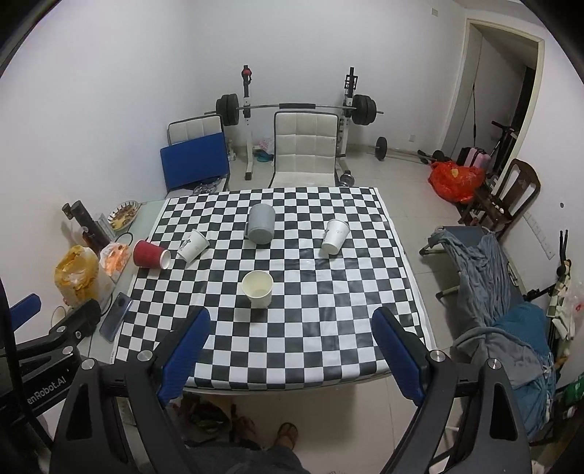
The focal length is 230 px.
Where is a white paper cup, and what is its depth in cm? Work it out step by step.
Position in the image: (256, 283)
Edges: (242, 289), (272, 289)
Apparent size = 272 - 242 = 30 px
True size ≈ 7.1 cm
Depth = focal length × true size / apparent size = 230 × 7.1 / 30 = 54.4 cm
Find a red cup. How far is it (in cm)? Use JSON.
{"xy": [149, 255], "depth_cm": 59.0}
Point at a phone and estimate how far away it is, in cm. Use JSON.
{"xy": [122, 302], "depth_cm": 54.8}
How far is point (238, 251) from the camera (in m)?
0.69
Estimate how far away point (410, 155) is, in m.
2.60
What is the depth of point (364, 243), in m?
0.71
